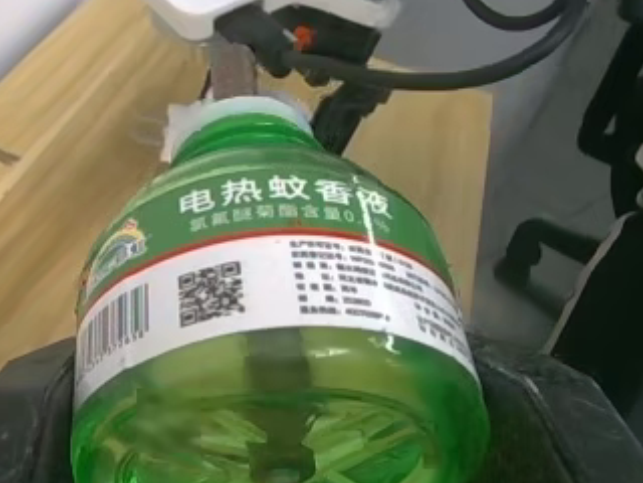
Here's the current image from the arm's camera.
How far is the spot at 358,39 from me, looking through this camera? Report lengths in centimetres. Just the number.
Answer:
36.0
How far is the spot at 489,383 from me, looking through this camera? Report lengths in centimetres. Just the number.
Answer:
8.1
How far is the spot at 424,435 from me, looking through this camera? Report lengths in centimetres. Just the number.
Answer:
7.7
How far is the spot at 481,431 from me, looking through this camera? Report lengths in centimetres. Just the number.
Answer:
8.0
How far is the spot at 125,473 from me, looking through this camera? Report lengths in centimetres. Just the number.
Answer:
7.5
How far is the spot at 264,481 from me, looking through this camera? Report lengths in centimetres. Just the number.
Answer:
8.0
please estimate depth for the spot at 414,401
Report lengths in centimetres. Just the number.
Answer:
7.3
